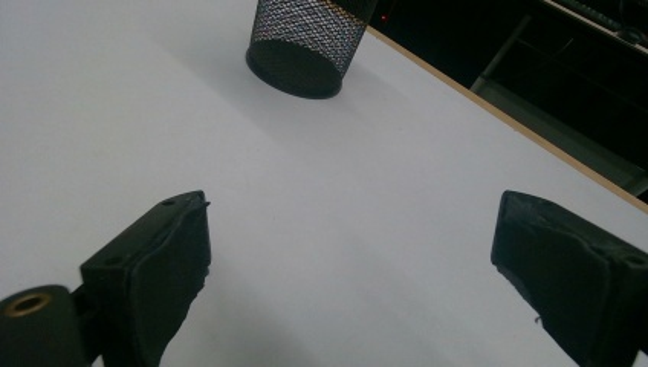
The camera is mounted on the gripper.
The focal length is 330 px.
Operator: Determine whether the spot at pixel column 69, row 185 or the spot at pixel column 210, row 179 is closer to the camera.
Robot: The spot at pixel column 69, row 185.
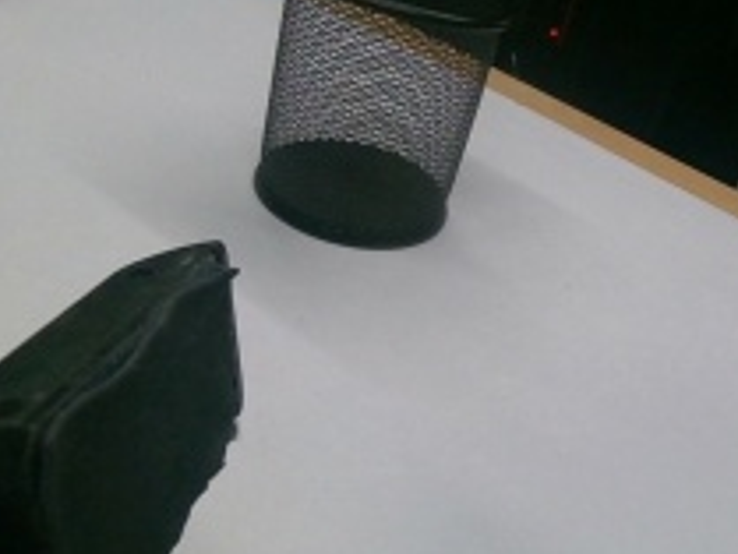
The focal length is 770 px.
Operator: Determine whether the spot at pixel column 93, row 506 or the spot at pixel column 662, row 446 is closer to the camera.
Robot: The spot at pixel column 93, row 506.
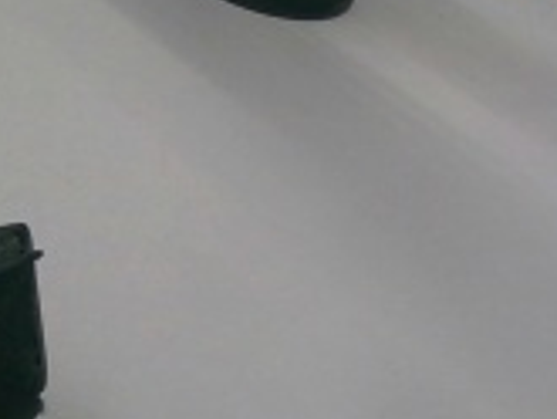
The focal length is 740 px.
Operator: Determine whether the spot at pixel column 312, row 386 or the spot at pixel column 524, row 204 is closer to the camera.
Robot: The spot at pixel column 312, row 386.
